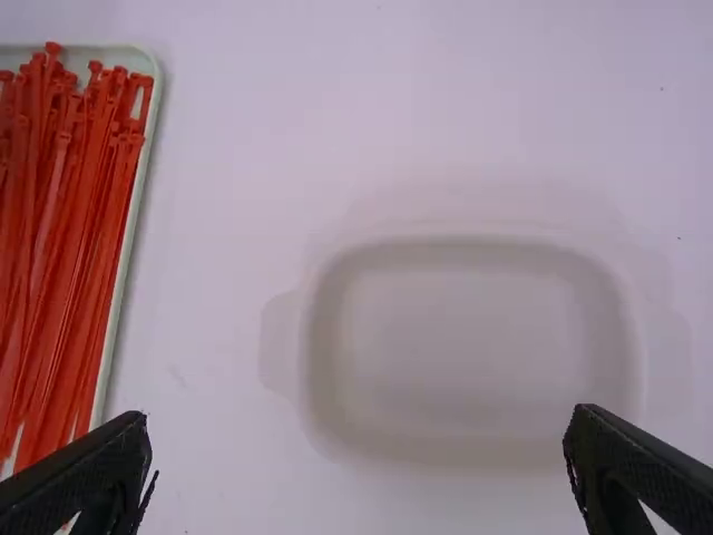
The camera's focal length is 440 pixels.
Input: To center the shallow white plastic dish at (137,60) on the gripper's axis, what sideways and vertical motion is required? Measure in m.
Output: 0.180 to the left, then 0.074 up
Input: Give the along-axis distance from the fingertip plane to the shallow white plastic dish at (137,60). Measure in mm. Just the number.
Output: 318
